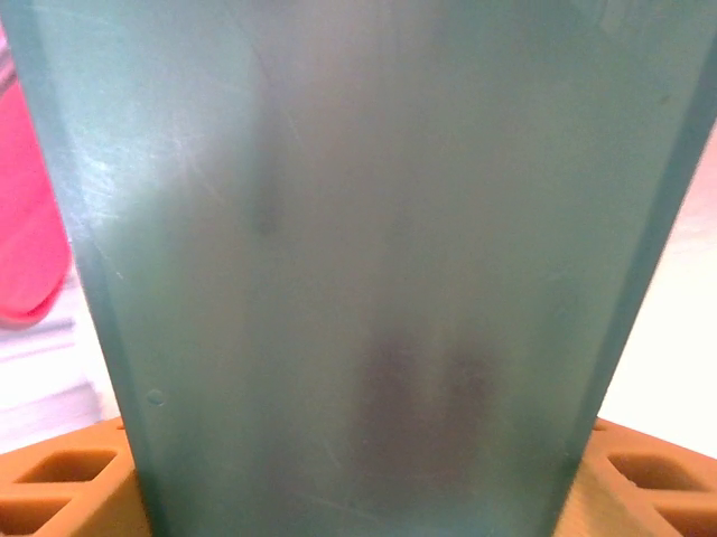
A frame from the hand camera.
measured depth of the pencil case at (359, 246) (mm) = 50
lens-to-point (461, 497) distance (mm) = 64
straight-line distance the pencil case at (359, 246) to point (522, 506) (mm) = 49
point (259, 394) distance to camera (mm) = 57
